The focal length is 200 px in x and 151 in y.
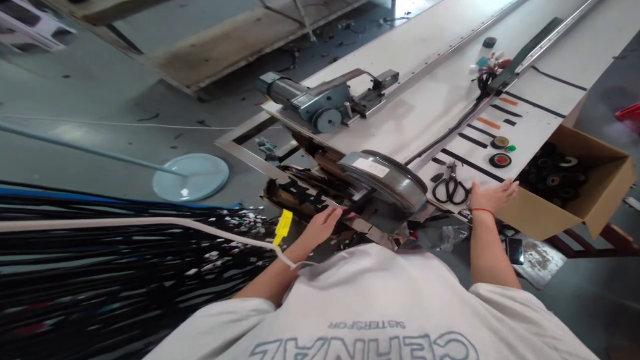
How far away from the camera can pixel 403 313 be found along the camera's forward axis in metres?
0.182

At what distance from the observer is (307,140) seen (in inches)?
34.08

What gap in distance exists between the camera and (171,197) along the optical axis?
200.2cm

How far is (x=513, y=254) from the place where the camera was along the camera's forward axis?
72.2 centimetres

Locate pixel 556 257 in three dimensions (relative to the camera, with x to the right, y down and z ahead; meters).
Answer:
(1.249, 0.573, 0.673)

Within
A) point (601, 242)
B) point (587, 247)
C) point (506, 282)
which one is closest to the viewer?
point (506, 282)

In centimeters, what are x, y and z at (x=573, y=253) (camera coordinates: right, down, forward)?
(131.6, 52.8, 62.5)

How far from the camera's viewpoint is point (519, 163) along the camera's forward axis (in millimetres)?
412

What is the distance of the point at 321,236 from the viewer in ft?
1.411

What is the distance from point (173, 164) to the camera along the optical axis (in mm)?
2012

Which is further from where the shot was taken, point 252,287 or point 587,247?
point 587,247

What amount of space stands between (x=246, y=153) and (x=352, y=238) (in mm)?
967

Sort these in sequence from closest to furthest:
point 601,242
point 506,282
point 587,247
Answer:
point 506,282 < point 601,242 < point 587,247

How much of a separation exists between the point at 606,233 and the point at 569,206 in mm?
269

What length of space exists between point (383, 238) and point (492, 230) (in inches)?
10.52

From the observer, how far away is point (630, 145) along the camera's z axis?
0.858m

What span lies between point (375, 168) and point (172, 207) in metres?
1.190

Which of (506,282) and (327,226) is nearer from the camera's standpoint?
(506,282)

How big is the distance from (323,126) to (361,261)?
0.455 meters

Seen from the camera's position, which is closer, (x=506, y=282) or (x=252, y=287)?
(x=506, y=282)

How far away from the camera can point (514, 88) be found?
0.511 m

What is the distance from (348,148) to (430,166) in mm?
255

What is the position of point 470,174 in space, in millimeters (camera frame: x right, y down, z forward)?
(412, -26, 455)
